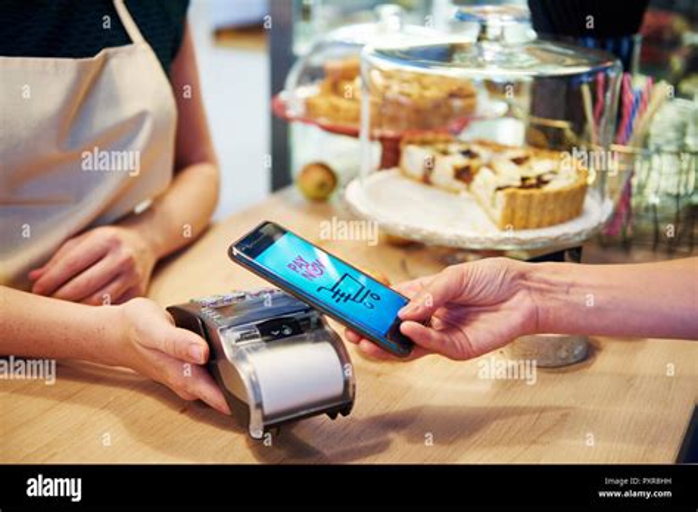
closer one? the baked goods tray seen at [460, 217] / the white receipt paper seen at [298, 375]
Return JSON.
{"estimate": "white receipt paper"}
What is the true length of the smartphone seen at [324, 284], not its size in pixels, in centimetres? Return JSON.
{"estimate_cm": 16.2}
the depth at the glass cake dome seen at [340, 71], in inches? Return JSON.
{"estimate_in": 67.5}
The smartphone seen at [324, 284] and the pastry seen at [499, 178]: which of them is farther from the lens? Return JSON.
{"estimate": "pastry"}
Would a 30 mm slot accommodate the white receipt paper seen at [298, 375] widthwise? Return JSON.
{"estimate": false}
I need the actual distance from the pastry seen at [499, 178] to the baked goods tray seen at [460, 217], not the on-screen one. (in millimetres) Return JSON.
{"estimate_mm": 57}
